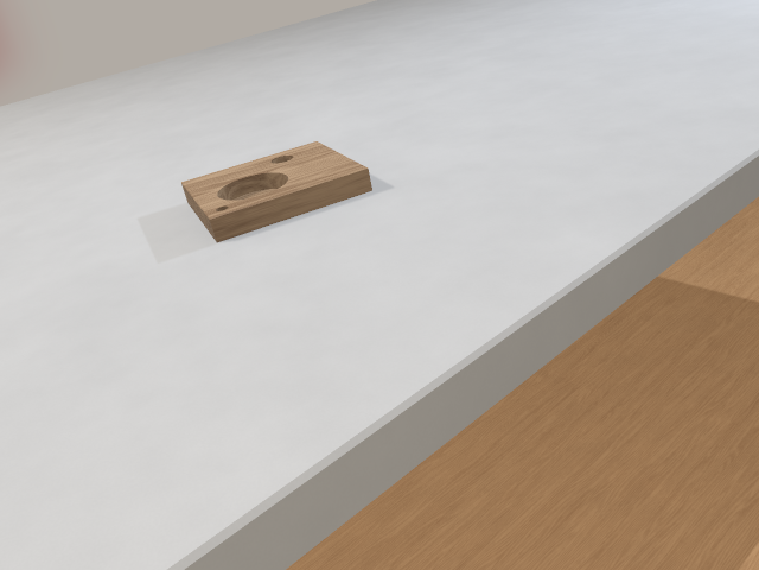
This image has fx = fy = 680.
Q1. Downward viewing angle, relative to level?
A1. around 27°

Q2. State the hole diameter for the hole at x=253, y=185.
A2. around 4.6 centimetres

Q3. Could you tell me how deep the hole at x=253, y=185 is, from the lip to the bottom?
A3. around 1.1 centimetres

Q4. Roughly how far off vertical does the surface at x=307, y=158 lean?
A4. around 90°

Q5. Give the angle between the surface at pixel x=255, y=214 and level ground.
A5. around 90°

